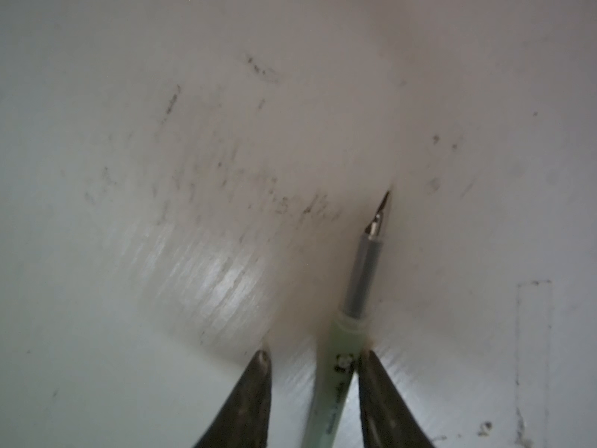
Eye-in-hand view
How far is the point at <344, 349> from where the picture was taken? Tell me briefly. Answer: Somewhere near 0.092 m.
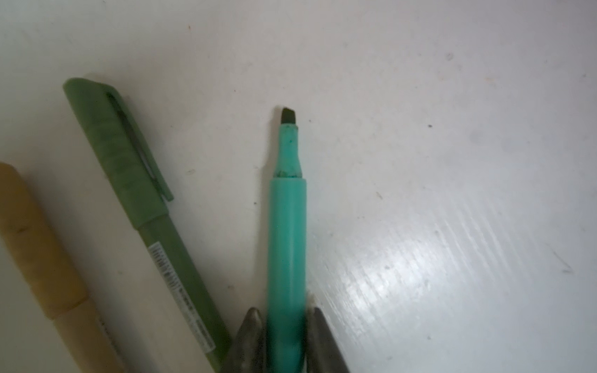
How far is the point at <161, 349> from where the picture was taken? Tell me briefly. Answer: Somewhere near 0.092 m.
